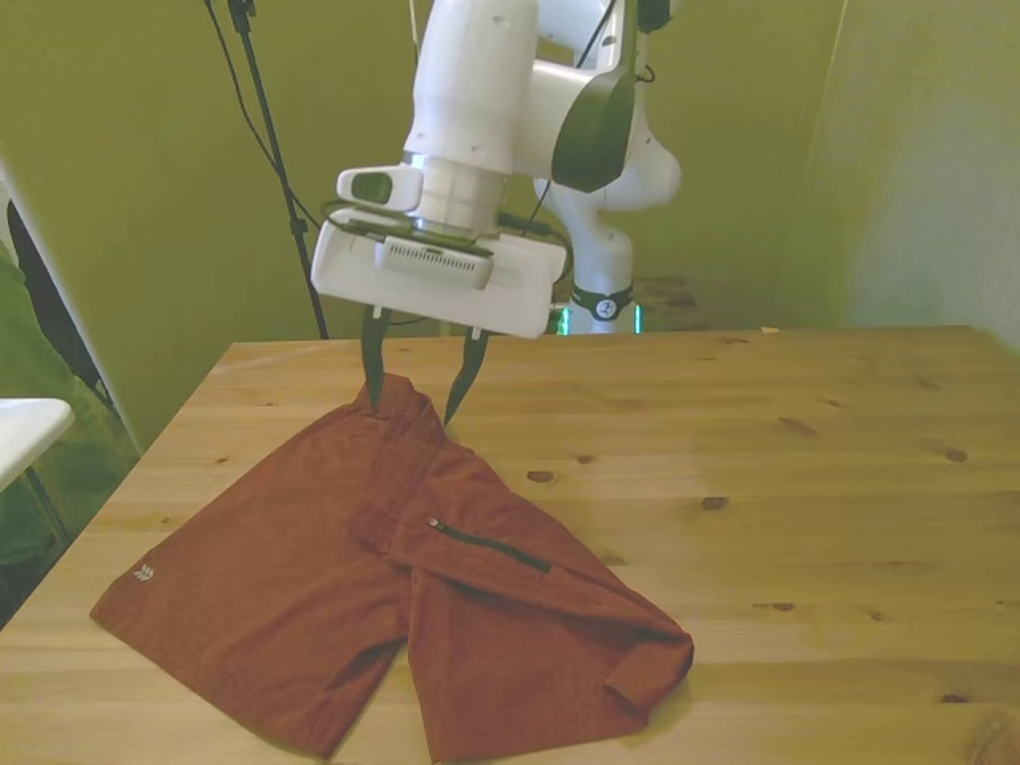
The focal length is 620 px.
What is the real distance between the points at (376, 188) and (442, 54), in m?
0.105
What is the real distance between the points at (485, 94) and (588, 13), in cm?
25.2
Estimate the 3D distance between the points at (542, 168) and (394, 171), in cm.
13.9
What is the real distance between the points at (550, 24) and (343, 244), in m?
0.354
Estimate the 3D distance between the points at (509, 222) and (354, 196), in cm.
12.3
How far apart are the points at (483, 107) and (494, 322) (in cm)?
16.6
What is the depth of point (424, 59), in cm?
44.8
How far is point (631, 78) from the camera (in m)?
0.537
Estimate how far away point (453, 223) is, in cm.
47.0
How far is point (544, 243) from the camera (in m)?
0.512
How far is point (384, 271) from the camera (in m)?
0.506
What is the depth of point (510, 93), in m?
0.449
